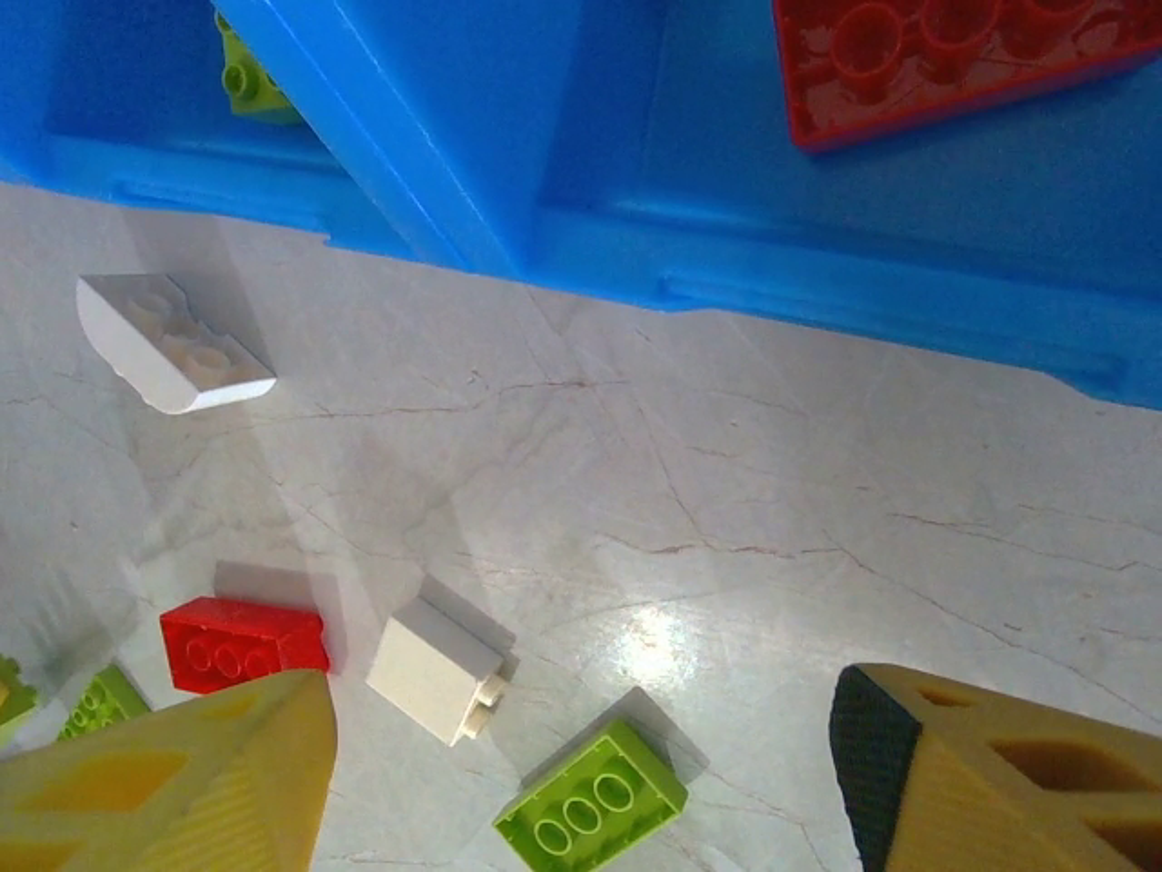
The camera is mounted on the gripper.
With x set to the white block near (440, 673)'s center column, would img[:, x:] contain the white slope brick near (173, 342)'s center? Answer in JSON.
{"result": "no"}
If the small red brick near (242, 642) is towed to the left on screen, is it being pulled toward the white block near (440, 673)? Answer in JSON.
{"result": "no"}
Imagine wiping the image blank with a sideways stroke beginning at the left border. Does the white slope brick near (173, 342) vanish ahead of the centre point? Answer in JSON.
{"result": "yes"}
